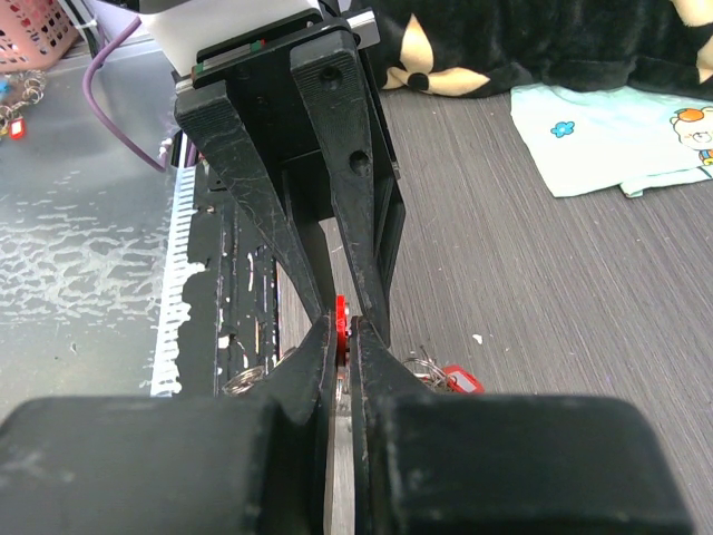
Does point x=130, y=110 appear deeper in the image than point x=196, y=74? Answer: yes
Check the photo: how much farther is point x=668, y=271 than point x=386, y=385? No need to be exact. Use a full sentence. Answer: The distance from the camera to point x=668, y=271 exceeds that to point x=386, y=385 by 331 millimeters.
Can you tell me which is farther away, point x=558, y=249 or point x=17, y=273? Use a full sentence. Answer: Given point x=558, y=249 and point x=17, y=273, the farther one from the lens is point x=17, y=273.
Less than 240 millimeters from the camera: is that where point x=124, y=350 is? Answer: no
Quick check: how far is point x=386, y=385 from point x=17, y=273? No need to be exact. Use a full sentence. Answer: The distance from point x=386, y=385 to point x=17, y=273 is 607 millimeters.
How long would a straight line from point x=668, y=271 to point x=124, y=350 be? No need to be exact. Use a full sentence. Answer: Going straight from point x=668, y=271 to point x=124, y=350 covers 551 millimeters.
